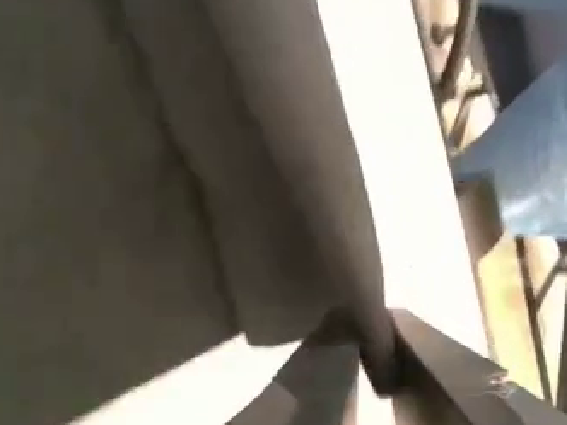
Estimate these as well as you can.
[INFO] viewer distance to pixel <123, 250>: 12.1 centimeters
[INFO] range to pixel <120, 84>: 12.3 centimeters
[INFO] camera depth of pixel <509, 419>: 6.1 centimeters
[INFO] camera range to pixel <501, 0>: 82.2 centimeters
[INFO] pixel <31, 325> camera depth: 10.8 centimeters
